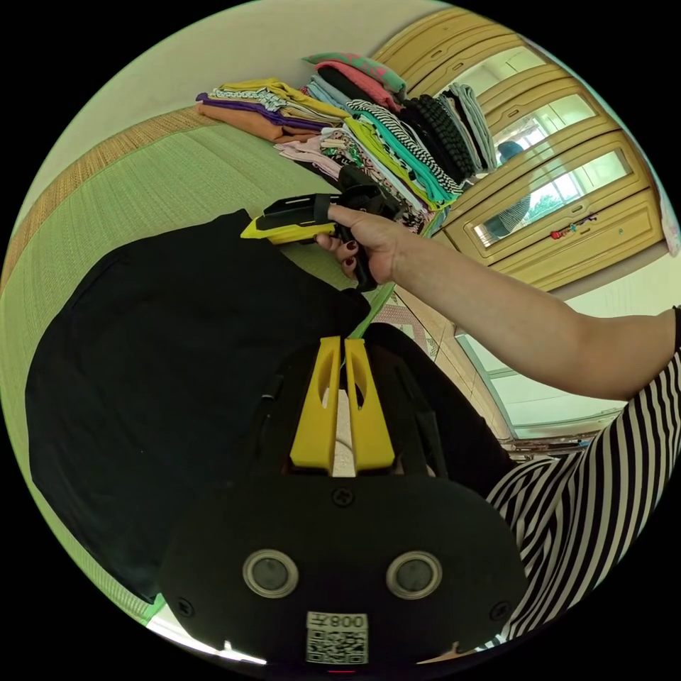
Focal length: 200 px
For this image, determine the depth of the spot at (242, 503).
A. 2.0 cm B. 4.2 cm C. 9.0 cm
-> B.
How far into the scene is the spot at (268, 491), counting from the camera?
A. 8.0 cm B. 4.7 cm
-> B.
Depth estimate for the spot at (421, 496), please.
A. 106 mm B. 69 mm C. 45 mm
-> C.
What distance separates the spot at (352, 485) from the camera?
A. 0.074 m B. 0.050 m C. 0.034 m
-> B.
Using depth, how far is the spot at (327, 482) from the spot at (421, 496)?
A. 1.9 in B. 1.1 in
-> B.
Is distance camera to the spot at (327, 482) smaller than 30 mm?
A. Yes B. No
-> B.
